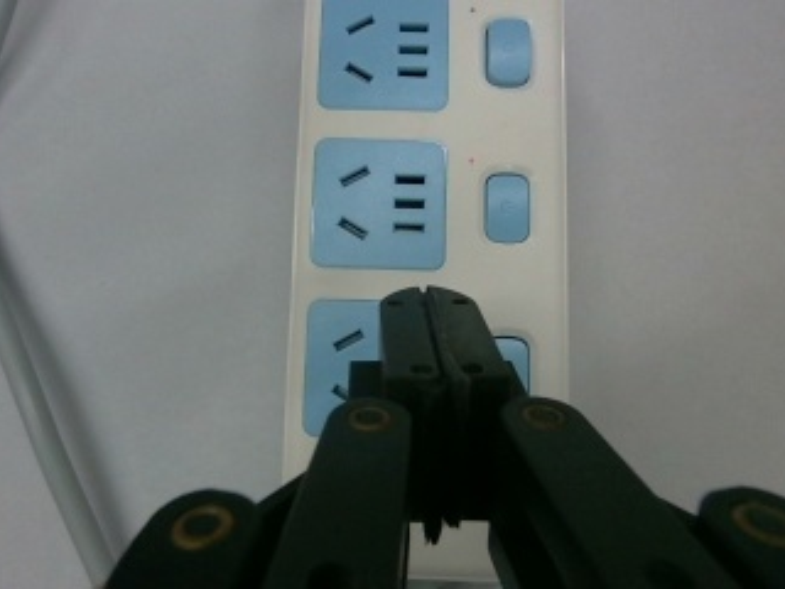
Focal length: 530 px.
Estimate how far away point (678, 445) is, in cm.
15.8
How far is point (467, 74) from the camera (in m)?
0.141
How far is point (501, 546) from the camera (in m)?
0.074
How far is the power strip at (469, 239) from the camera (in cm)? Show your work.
Real span ≈ 6.9 cm
Edges: (295, 239), (565, 239)
Span in the image = 565 - 295 = 270 px
Distance from the camera = focal length · real span / span in the image = 530 · 6.9 / 270 = 13.5 cm
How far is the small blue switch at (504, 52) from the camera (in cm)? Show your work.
Real span ≈ 1.2 cm
Edges: (486, 52), (531, 52)
Span in the image = 531 - 486 = 45 px
Distance from the camera = focal length · real span / span in the image = 530 · 1.2 / 45 = 14.1 cm
